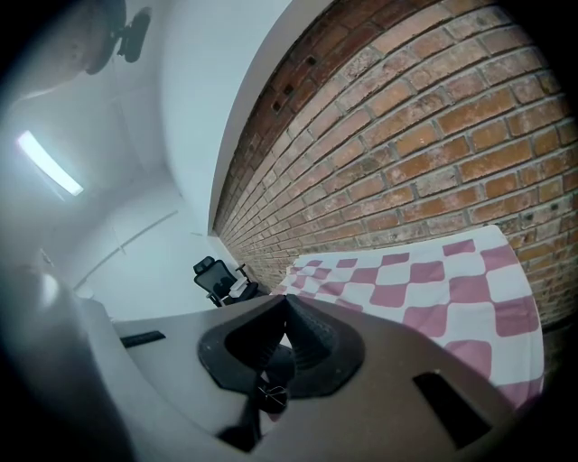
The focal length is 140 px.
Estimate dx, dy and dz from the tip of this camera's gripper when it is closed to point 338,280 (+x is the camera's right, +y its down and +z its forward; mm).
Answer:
(170, 116, 321)

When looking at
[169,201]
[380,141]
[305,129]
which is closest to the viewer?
[380,141]

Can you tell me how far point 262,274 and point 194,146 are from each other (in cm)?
146.7

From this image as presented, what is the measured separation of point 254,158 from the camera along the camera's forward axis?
61.3cm

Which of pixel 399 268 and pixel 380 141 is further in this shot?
pixel 399 268

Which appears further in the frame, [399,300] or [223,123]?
[223,123]

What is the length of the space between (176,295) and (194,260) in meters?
0.702

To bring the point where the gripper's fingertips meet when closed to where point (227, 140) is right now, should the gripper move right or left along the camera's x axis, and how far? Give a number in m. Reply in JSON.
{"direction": "left", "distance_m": 0.258}

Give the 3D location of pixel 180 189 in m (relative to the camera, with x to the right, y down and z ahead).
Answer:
(-1.954, -0.716, 2.018)

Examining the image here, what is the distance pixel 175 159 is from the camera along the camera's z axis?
1244mm

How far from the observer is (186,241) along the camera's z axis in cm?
206.4

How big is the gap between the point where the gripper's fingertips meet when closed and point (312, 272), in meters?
0.488

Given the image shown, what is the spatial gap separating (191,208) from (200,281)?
1.188 m

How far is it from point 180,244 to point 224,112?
2422 mm

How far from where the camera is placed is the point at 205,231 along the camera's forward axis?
6.678 feet

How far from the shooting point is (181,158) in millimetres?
1031

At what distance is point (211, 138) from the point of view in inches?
20.17

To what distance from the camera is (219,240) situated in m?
2.314

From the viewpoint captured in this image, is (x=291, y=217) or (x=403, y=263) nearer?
(x=403, y=263)

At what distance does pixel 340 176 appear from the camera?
40.1 cm

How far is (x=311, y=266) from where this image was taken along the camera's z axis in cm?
61.4

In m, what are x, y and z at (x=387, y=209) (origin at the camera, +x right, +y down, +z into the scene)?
(0.294, -0.060, 0.354)

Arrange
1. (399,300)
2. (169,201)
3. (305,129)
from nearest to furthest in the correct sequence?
1. (399,300)
2. (305,129)
3. (169,201)

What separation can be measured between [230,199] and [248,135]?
61.4 cm

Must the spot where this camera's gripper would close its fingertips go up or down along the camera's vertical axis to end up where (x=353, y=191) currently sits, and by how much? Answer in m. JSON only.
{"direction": "up", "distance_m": 0.174}

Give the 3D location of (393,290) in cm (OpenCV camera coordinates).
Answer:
(24.4, 14.2, 26.1)

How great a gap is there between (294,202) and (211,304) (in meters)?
2.506
